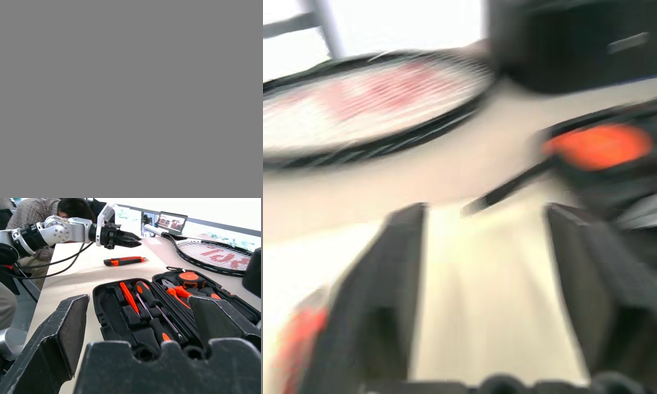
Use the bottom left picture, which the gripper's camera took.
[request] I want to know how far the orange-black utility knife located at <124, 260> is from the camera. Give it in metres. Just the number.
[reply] 0.533
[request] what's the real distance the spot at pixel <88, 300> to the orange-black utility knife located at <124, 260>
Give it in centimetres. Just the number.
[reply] 44.3
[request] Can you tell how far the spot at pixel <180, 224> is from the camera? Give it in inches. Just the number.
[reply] 37.9
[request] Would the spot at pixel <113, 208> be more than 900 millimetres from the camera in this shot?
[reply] nope
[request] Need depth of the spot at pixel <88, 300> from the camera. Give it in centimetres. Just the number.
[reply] 10.6
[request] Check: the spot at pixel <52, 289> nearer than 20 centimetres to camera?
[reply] nope
